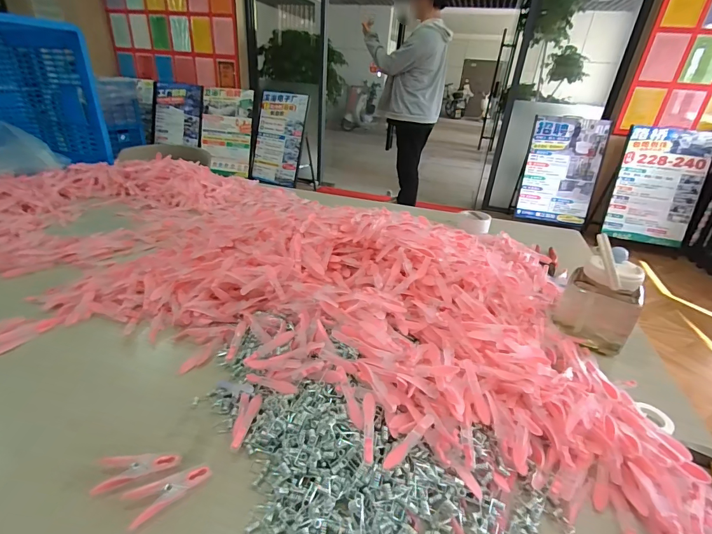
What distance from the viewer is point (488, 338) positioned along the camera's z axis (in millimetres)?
506

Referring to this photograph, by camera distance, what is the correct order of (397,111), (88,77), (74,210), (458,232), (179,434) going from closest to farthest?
(179,434) → (458,232) → (74,210) → (88,77) → (397,111)

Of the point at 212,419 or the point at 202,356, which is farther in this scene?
the point at 202,356

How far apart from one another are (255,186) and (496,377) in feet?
3.31

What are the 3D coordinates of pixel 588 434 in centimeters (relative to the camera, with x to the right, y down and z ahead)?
(27.3, 19.7, 42.7)

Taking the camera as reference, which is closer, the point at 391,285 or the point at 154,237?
the point at 391,285

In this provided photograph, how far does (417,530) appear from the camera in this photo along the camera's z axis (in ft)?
1.13

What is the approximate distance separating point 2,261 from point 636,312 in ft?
3.63

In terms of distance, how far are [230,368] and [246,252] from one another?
8.63 inches

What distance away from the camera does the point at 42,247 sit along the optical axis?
724mm

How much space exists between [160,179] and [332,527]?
1.04 m

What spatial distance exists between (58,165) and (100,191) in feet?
0.54

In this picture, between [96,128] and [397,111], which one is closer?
[96,128]

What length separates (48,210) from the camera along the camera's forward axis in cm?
87.6

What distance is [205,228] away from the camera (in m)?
0.86

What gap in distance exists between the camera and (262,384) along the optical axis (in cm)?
46.5

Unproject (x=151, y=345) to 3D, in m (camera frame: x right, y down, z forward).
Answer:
(-0.308, 0.118, 0.543)

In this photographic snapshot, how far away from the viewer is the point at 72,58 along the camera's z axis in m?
1.16

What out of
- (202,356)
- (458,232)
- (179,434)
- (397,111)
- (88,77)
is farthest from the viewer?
(397,111)

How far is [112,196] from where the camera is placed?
1.04m

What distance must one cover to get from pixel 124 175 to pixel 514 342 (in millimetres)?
1154

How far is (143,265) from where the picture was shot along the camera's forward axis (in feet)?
2.15

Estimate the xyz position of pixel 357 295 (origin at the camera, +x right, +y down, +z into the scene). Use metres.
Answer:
(0.002, 0.044, 0.552)
